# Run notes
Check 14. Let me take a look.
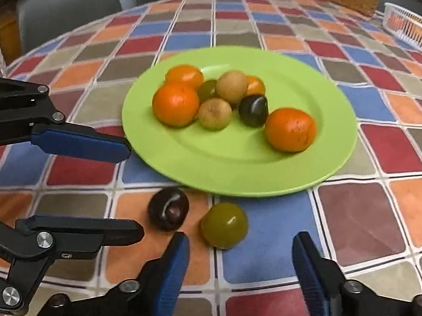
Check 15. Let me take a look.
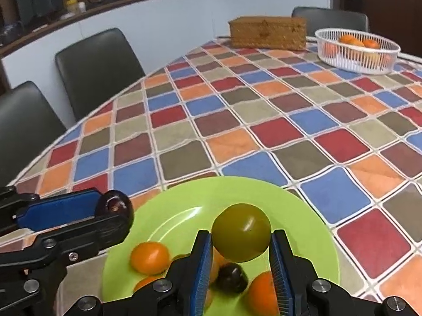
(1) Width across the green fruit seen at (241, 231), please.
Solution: 2.9 cm
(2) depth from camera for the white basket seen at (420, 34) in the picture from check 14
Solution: 51.2 cm
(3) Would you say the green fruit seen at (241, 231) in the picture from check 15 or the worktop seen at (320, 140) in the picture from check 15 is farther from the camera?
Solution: the worktop
